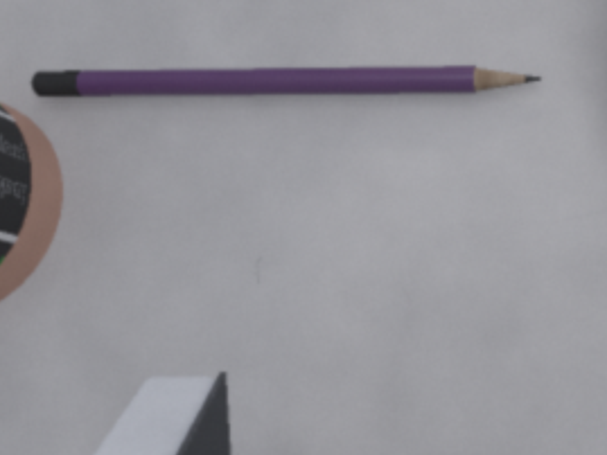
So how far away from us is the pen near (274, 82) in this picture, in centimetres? Around 24.9 cm.
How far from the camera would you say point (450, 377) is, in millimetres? Around 230 mm.
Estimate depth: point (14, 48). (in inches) Around 11.1 in.
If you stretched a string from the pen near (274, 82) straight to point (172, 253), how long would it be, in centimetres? Around 5.2 cm.
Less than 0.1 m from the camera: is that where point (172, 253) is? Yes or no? No.
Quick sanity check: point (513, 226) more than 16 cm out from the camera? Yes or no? Yes.
